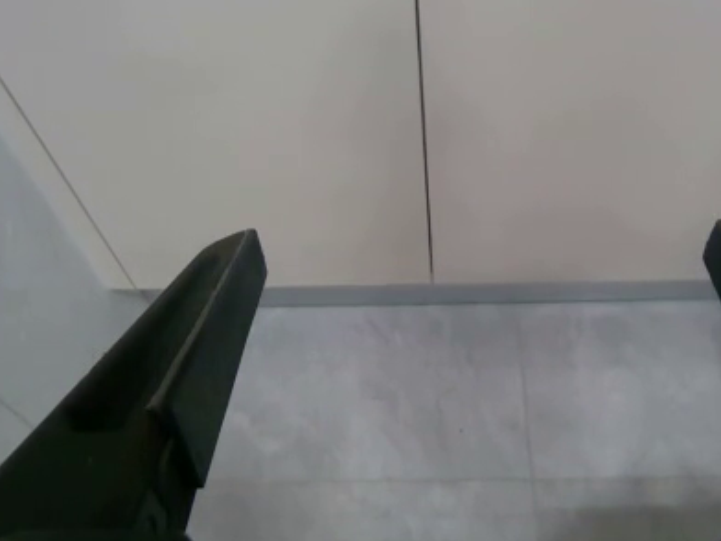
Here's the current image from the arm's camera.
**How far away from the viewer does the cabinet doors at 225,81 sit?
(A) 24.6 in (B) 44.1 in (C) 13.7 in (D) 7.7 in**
(A) 24.6 in

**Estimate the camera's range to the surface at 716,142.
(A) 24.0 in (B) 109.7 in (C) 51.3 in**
(A) 24.0 in

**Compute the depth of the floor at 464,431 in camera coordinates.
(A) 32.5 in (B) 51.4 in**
(A) 32.5 in

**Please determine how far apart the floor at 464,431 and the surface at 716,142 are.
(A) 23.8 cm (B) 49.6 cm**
(B) 49.6 cm

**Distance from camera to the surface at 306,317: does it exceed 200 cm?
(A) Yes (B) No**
(B) No

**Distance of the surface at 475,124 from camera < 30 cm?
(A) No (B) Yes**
(A) No

